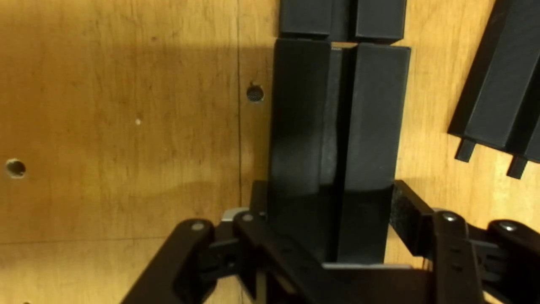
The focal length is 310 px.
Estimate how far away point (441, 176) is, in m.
0.185
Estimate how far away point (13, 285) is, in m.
0.171
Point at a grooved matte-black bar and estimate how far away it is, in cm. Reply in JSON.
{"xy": [381, 68], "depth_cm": 14.8}
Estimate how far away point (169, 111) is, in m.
0.167
